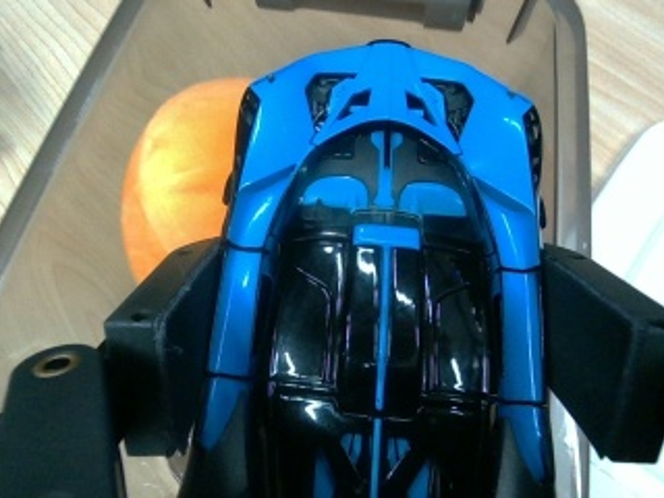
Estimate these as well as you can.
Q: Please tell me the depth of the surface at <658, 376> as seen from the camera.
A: About 65 millimeters
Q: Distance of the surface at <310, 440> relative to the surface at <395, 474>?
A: About 15 millimeters
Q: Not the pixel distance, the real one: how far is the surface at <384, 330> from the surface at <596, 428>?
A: About 37 millimeters
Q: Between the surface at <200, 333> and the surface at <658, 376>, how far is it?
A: About 70 millimeters
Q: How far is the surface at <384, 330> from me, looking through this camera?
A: About 79 millimeters
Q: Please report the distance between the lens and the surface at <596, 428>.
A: About 72 millimeters
